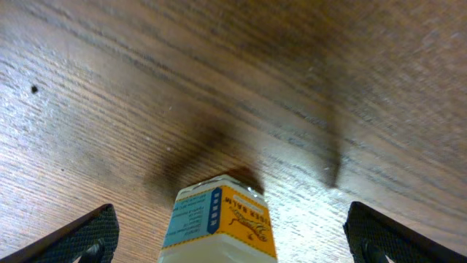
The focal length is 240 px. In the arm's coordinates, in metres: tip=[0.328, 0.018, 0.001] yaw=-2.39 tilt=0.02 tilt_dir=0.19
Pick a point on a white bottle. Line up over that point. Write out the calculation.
White bottle: at (220, 231)
Spot straight below the gripper: (232, 195)
Gap right in the picture ~ -0.003 m
Gap up in the picture ~ 0.013 m (as if seen from straight overhead; perspective puts the point's pixel below the landing spot)
Picture right, in the arm's axes = (cos(yaw), sin(yaw)) = (cos(-2.39), sin(-2.39)) = (-0.731, -0.683)
Picture up, in the arm's axes = (-sin(yaw), cos(yaw)) = (0.683, -0.731)
Move = gap right * picture right + gap up * picture up = -0.003 * (-0.731, -0.683) + 0.013 * (0.683, -0.731) = (0.011, -0.007) m
Goal = tip + move = (0.328, 0.018) + (0.011, -0.007) = (0.339, 0.011) m
Length of the move = sqrt(0.011**2 + (-0.007)**2) = 0.013 m
Lined up before moving (within 0.02 m)? 0.013 < 0.02, so yes
